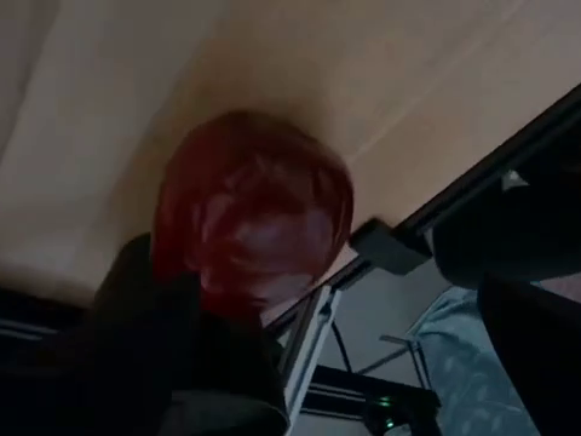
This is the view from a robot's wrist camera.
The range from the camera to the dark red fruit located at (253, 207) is 0.129 m.
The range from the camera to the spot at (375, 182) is 0.216 m.
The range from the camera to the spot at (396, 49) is 0.163 m.
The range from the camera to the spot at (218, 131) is 0.145 m.
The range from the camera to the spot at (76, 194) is 0.199 m.
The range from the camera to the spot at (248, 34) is 0.153 m.
